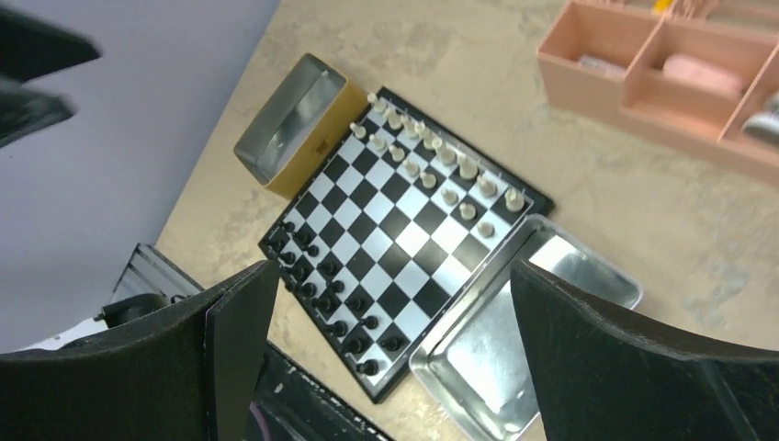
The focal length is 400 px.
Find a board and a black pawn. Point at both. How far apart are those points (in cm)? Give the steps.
Board: pixel (401, 256), depth ≈ 45.4 cm
Black pawn: pixel (366, 367), depth ≈ 42.4 cm
Offset in the image plane ≈ 12.2 cm
Depth offset = 45.4 - 42.4 = 3.0 cm
Straight-line distance = sqrt(offset in the image plane^2 + depth offset^2) = sqrt(12.2^2 + 3.0^2) = 12.6 cm
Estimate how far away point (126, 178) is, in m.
0.667
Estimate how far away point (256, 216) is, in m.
0.605
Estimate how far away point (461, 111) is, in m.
0.489
